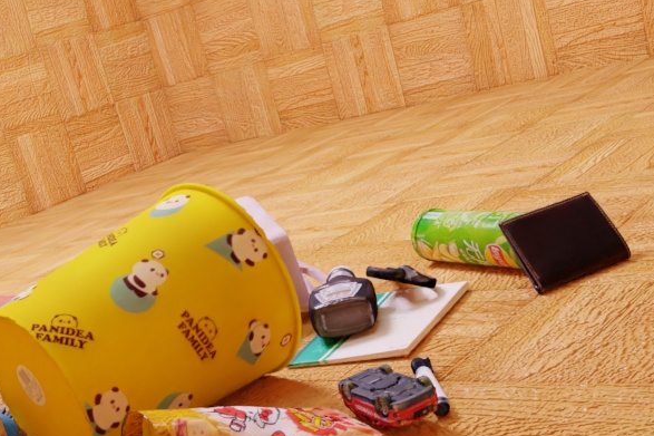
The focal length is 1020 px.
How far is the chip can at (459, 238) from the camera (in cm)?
127.7
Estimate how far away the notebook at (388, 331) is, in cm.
117.1
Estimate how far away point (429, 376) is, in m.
0.934
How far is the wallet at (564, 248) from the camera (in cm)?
114.7
